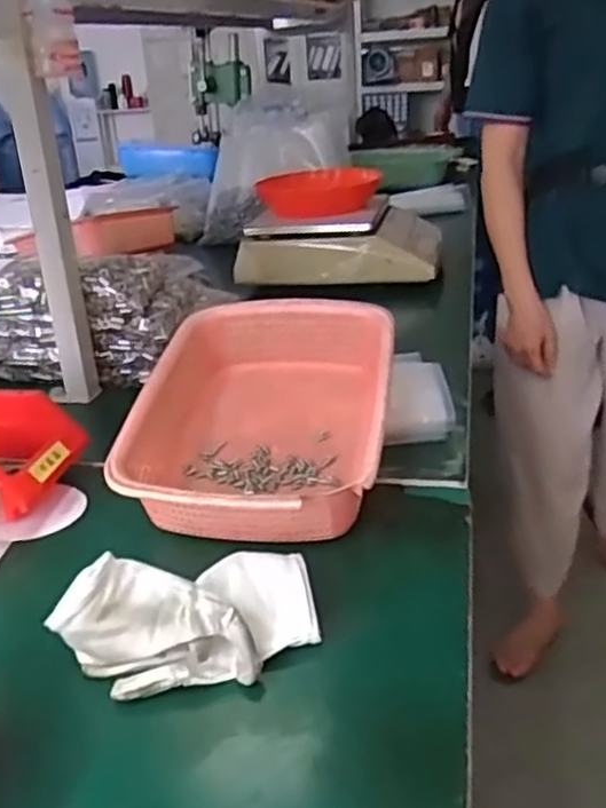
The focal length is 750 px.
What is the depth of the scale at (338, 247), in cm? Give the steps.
Opposite edges: (239, 244), (442, 239)
Real size ≈ 35.2 cm
Size in the image = √((442 − 239)² + (244 − 239)²) = 203 px
Depth = focal length × real size / size in the image = 750 × 35.2 / 203 = 130.0 cm
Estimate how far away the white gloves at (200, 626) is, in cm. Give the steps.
Opposite edges: (43, 624), (311, 589)
Real size ≈ 17.8 cm
Size in the image = √((311 − 43)² + (624 − 589)²) = 270 px
Depth = focal length × real size / size in the image = 750 × 17.8 / 270 = 49.4 cm
